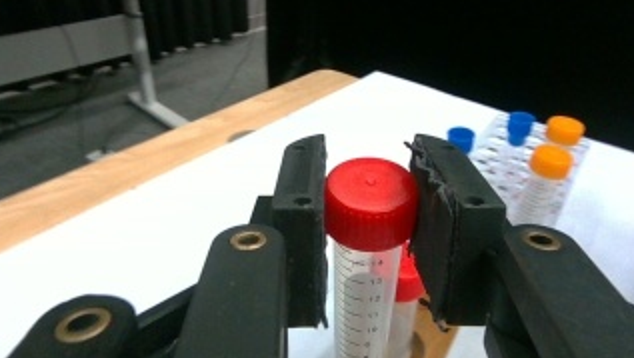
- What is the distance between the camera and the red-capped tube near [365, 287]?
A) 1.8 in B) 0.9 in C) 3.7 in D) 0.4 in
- C)
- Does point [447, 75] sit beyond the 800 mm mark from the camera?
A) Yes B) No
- A)
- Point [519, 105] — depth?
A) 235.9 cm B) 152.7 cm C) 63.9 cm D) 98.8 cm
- D)
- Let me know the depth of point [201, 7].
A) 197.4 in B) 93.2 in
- B)
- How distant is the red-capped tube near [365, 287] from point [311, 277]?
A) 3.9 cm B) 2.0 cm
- B)
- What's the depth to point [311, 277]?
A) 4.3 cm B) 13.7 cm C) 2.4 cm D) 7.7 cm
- D)
